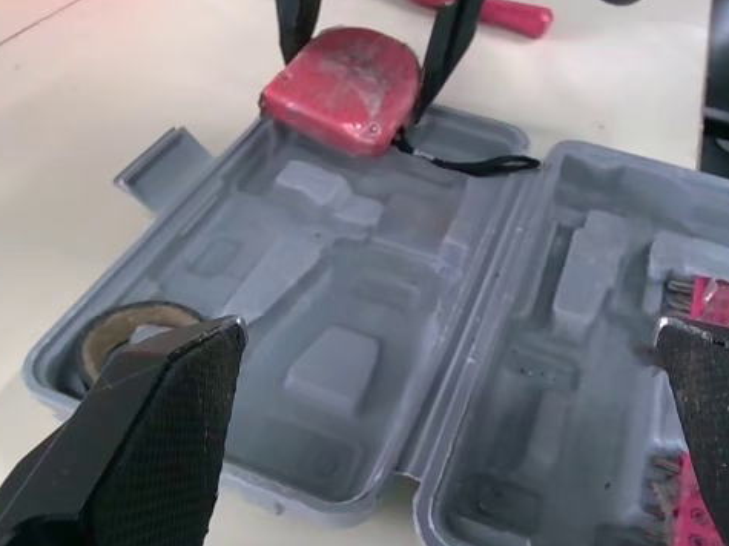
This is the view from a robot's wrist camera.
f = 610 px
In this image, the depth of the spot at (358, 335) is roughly 0.214 meters.
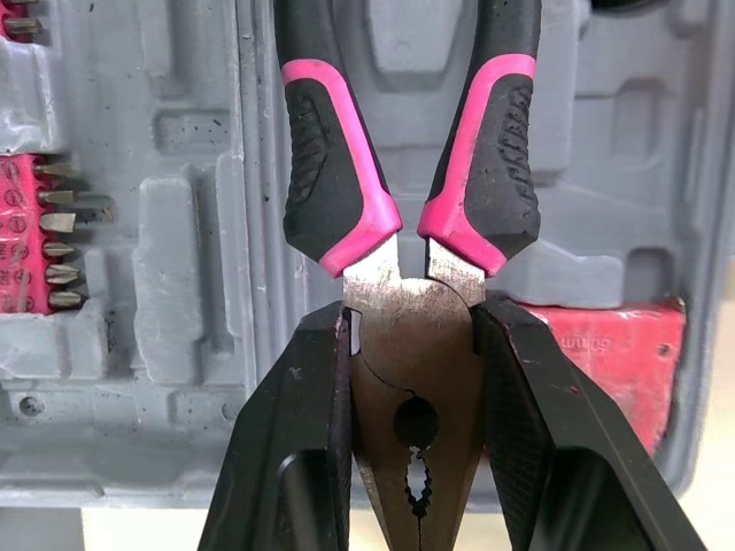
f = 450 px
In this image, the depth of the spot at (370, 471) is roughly 0.082 meters.
